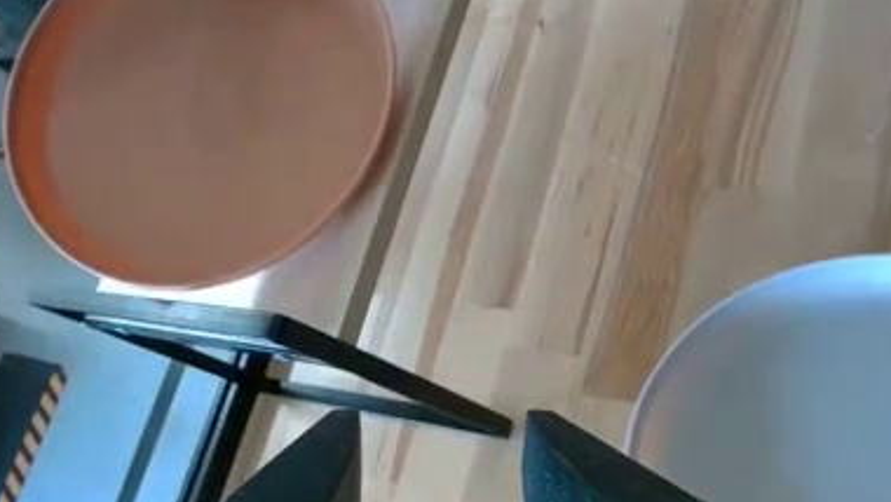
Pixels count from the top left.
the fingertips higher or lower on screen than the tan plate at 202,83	lower
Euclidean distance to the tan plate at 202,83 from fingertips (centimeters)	31
